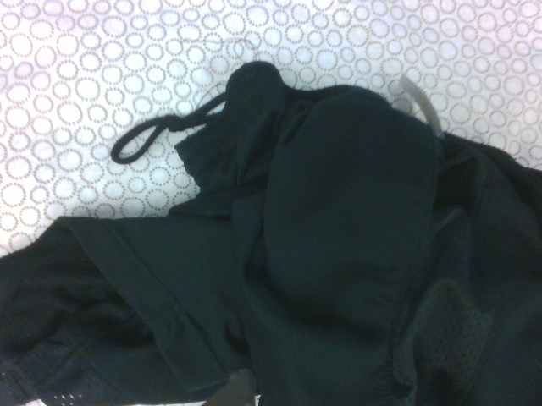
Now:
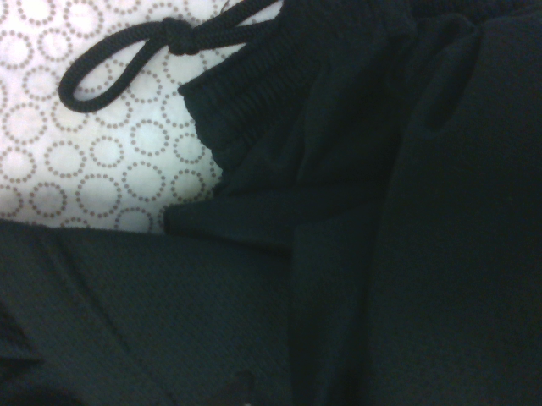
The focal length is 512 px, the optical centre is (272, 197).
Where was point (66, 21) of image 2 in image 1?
[113, 119]
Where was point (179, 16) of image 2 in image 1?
[173, 113]
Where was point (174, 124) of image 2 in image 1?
[173, 168]
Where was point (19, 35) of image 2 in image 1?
[88, 128]
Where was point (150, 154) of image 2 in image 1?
[160, 184]
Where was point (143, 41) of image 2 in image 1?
[154, 127]
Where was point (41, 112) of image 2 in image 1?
[101, 166]
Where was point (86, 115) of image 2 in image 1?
[125, 166]
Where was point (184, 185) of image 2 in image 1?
[179, 200]
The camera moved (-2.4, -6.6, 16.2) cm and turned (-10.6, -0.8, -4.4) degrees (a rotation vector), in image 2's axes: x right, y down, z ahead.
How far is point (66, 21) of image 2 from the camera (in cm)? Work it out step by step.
In image 1: (113, 119)
Lens distortion: small
Corrected for the turn = (113, 119) rotated by (10.6, 0.8, 4.4) degrees = (124, 6)
Parallax in x = 124 − 66 = 58 px
Pixels from centre = 124 − 272 = -148 px
Depth = (focal length × move right − pixels from centre × move ahead) / parallax = (512 × (-2.4) − (-148) × 16.2) / 58 = (-1228.8 − (-2397.6)) / 58 = 1168.8 / 58 = 20.2 cm
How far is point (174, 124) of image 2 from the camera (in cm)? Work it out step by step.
In image 1: (173, 168)
Lens distortion: small
Corrected for the turn = (173, 168) rotated by (10.6, 0.8, 4.4) degrees = (184, 64)
Parallax in y = 64 − 124 = -60 px
Pixels from centre = 64 − 197 = -133 px
Depth = (focal length × move down − pixels from centre × move ahead) / parallax = (512 × (-6.6) − (-133) × 16.2) / (-60) = (-3379.2 − (-2154.6)) / (-60) = -1224.6 / (-60) = 20.4 cm
